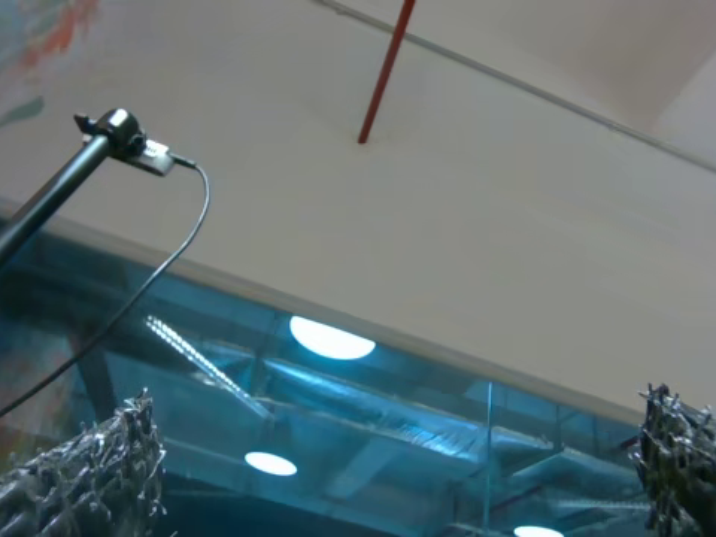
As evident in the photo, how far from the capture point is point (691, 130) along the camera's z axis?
2046mm

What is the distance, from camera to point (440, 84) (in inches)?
78.57

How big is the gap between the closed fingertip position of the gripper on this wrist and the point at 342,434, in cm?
247.4

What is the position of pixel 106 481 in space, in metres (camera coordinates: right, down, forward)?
(-0.042, 0.035, 0.083)

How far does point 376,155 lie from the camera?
1.684m

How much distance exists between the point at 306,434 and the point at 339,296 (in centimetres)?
130.4

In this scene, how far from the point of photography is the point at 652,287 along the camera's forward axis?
5.473ft

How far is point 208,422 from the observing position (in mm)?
2376

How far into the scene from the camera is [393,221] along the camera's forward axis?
1.546 metres

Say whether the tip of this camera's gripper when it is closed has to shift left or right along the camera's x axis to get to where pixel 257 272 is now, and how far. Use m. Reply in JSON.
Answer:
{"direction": "left", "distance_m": 0.278}

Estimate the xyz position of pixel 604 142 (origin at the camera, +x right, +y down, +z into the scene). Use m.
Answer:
(1.089, -0.555, 2.056)

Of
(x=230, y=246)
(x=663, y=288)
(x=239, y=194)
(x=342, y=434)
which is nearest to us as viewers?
(x=230, y=246)

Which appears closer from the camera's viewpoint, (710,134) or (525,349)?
(525,349)

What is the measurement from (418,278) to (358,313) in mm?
230

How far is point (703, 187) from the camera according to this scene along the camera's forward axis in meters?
2.058

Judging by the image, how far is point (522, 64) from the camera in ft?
6.695

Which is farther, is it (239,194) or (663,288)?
(663,288)

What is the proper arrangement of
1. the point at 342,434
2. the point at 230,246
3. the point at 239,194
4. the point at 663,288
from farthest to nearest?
the point at 342,434 → the point at 663,288 → the point at 239,194 → the point at 230,246

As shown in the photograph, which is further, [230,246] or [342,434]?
[342,434]

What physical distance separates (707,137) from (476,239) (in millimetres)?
1350

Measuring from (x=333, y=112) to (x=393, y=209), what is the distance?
0.463 m

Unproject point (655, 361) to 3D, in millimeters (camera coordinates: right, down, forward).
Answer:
(957, 300, 1488)

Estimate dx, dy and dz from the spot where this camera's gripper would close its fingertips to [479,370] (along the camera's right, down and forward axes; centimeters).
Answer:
(34.5, 25.9, 127.6)

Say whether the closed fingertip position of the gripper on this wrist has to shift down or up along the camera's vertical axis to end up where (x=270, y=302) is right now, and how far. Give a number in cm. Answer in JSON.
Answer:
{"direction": "down", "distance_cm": 5.7}

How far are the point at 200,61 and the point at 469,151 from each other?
1.024 metres

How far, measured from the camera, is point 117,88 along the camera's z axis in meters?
1.603
